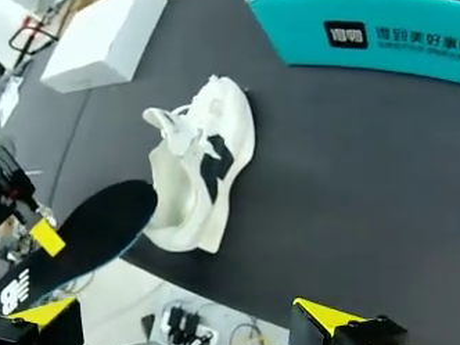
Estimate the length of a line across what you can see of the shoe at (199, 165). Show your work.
Physical size ≈ 24.9 cm
Edge pixels: (199, 92), (200, 250)
Size in pixels = √((200 - 199)² + (250 - 92)²) = 158 px
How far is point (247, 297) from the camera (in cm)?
40.2
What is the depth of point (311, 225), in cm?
37.3
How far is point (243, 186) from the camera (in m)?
0.445
